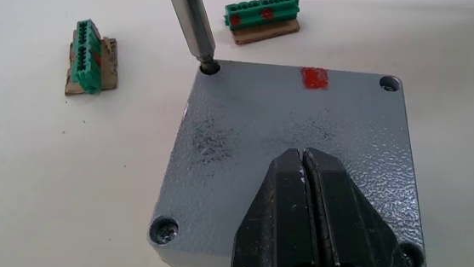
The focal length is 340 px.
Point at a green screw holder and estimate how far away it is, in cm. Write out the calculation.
Location: (243, 14)
Opposite edges: (224, 19), (297, 3)
Size in pixels = √((297 - 224)² + (19 - 3)²) = 75 px
Real size ≈ 4.4 cm
Distance from the camera = focal length × real size / size in pixels = 340 × 4.4 / 75 = 19.9 cm
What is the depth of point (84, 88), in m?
0.17
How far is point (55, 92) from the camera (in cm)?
17.4
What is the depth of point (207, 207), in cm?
9.0
